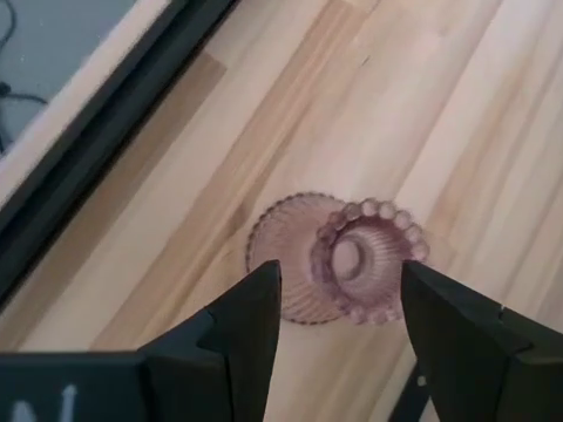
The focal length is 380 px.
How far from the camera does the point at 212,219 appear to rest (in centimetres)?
19.3

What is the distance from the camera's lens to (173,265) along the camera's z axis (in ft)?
0.615

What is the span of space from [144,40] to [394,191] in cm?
14.7

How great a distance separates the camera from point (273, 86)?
0.206 m

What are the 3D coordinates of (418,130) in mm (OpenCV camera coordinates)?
(80, -47, 217)

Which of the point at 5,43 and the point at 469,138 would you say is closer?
the point at 5,43

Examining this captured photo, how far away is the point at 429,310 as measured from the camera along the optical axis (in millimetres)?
83

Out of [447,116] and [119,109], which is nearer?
[119,109]

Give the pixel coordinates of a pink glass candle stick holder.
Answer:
(344, 260)

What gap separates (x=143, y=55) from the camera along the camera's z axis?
180 millimetres

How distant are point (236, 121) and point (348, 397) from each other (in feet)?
0.510

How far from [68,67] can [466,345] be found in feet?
0.651

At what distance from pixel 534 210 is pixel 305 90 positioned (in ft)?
0.519

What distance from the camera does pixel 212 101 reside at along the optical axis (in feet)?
0.656

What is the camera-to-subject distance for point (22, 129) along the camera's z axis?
0.178 meters

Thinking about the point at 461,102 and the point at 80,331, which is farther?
the point at 461,102

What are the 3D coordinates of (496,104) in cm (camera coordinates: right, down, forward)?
(13.5, -6.7, 22.8)

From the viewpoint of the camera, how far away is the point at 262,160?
201 millimetres
